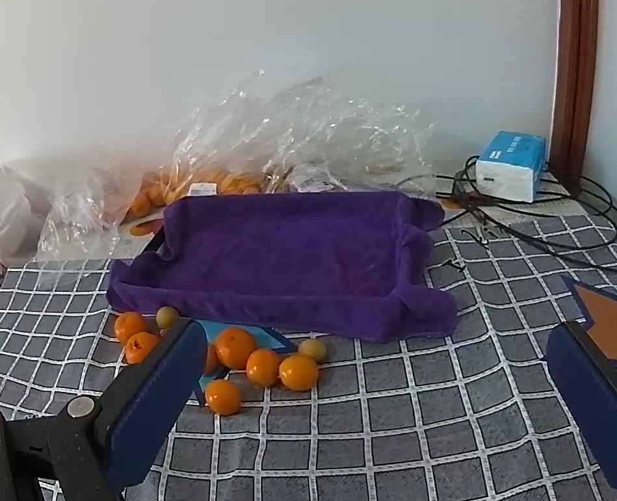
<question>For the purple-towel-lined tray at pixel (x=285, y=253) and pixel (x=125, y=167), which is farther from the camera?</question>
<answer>pixel (x=125, y=167)</answer>
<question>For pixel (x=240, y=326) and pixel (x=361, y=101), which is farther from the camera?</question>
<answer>pixel (x=361, y=101)</answer>
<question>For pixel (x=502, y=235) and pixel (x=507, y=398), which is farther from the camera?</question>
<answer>pixel (x=502, y=235)</answer>
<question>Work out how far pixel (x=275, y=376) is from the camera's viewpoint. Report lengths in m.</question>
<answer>0.345m</answer>
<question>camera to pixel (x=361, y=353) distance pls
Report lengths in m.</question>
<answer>0.365m</answer>
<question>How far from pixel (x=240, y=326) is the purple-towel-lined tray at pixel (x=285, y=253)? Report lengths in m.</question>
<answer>0.122m</answer>
